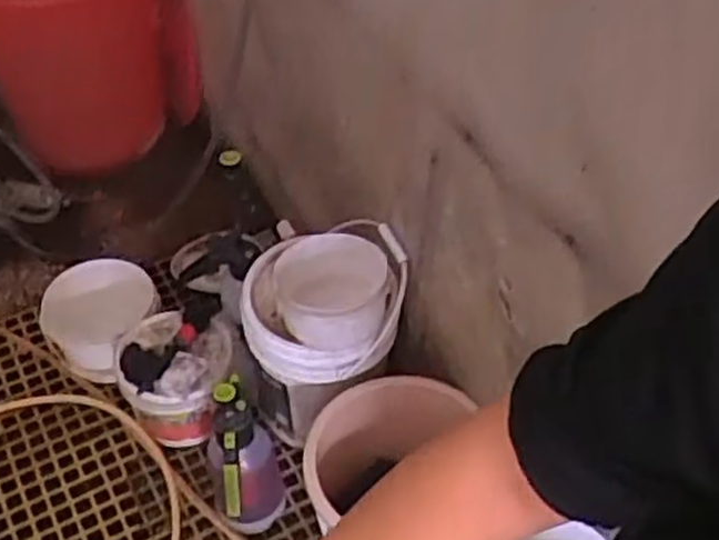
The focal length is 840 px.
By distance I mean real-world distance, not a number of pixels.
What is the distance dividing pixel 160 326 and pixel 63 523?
42.3 centimetres

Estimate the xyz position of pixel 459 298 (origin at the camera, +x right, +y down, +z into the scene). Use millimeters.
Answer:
(169, 48, 1404)

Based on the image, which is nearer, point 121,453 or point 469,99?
point 469,99

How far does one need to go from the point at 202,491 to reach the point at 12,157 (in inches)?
42.62

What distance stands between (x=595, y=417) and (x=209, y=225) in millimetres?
1933

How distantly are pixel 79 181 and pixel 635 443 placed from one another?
2256 millimetres

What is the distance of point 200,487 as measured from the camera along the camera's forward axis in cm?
169.0

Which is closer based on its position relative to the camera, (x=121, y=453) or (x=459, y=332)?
(x=459, y=332)

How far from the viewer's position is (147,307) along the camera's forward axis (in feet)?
6.186

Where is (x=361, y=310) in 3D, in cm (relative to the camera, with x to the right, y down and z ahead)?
(0.3, 6.8, 140.4)

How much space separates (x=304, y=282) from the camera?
57.22 inches

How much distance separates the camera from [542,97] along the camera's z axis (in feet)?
3.220

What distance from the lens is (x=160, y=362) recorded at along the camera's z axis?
1626 mm

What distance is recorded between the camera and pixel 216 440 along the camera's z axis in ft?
4.961

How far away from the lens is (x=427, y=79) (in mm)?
1167

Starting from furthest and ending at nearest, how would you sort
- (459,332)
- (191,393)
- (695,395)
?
(191,393) → (459,332) → (695,395)

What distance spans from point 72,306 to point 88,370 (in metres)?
0.142

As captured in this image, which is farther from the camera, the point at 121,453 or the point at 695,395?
the point at 121,453

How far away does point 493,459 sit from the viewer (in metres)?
0.523

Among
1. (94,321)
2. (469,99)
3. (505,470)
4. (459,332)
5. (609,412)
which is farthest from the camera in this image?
(94,321)

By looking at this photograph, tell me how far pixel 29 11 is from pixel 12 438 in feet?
3.195

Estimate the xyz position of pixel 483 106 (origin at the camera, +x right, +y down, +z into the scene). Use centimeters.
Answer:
(15.4, -20.4, 103.8)

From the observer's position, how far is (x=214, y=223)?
2245mm
